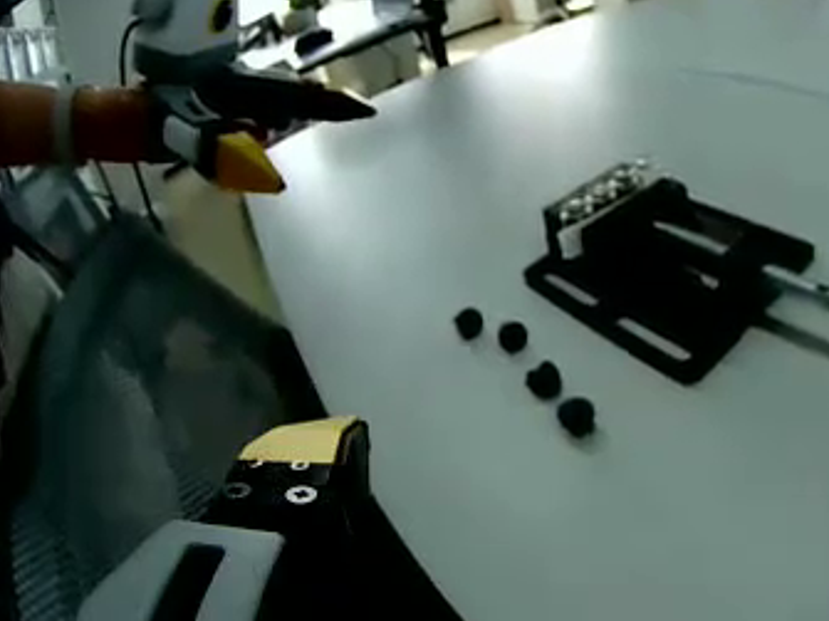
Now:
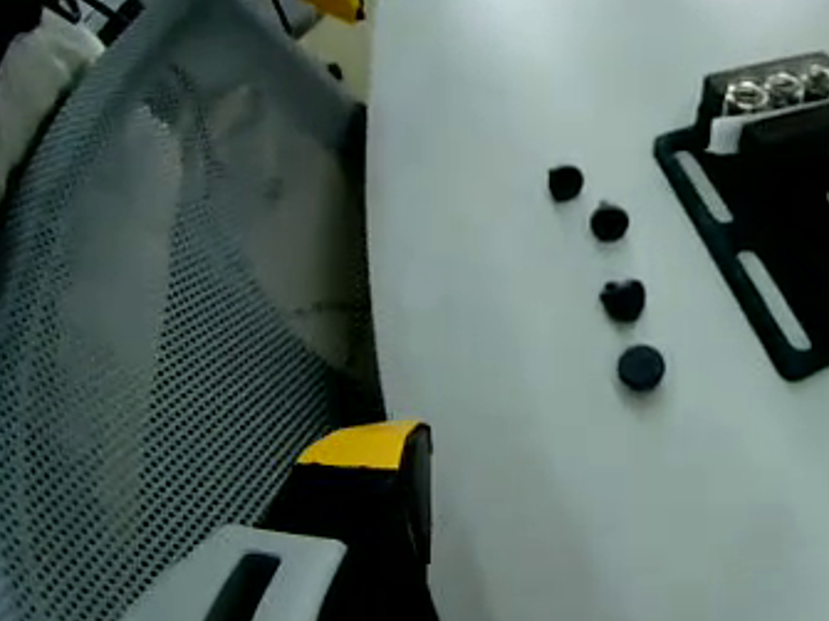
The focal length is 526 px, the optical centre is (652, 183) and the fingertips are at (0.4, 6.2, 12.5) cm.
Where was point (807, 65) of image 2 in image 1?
[613, 174]
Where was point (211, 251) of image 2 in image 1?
[203, 469]
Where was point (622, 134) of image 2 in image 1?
[496, 275]
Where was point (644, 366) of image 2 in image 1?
[579, 412]
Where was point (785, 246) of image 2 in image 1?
[644, 300]
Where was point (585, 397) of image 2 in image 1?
[541, 455]
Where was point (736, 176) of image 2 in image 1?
[588, 271]
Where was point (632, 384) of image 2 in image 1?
[574, 430]
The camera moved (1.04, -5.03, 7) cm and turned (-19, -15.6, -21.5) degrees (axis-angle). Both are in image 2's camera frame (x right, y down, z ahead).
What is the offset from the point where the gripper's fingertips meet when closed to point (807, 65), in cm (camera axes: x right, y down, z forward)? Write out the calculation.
In image 1: (613, 174)
Lens distortion: too large to triangulate
Depth by eye ≈ 27.3 cm
Right of the camera ≈ 8.5 cm
Down from the camera ≈ -6.4 cm
From the fingertips = (right, down, depth) - fingertips = (8.5, -6.4, 27.3) - (0.4, 6.2, 12.5) = (8.1, -12.6, 14.8) cm
If I closed now, would that point be between the fingertips? no
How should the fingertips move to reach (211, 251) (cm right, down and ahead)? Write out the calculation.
In image 1: (203, 469)
Lens distortion: too large to triangulate
Depth by eye ≈ 18.3 cm
Right of the camera ≈ -20.9 cm
Down from the camera ≈ 3.2 cm
From the fingertips = (right, down, depth) - fingertips = (-20.9, 3.2, 18.3) - (0.4, 6.2, 12.5) = (-21.3, -3.0, 5.8) cm
If I closed now, would that point be between the fingertips? no
